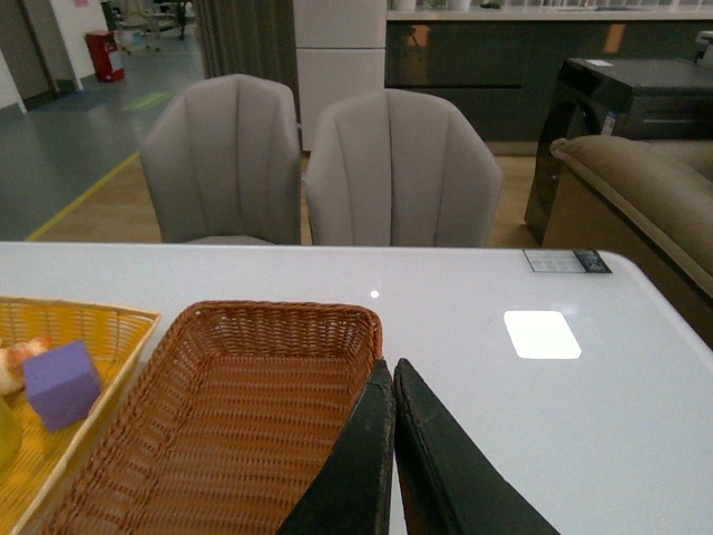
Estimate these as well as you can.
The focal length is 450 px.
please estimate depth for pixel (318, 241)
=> roughly 1.017 m
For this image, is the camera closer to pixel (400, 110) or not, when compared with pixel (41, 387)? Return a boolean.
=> false
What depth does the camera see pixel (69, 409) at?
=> roughly 0.455 m
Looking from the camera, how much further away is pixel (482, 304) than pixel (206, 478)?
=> roughly 0.284 m
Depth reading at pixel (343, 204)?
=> roughly 1.028 m
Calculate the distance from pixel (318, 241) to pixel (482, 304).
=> roughly 0.445 m
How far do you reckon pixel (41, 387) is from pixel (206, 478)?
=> roughly 0.189 m
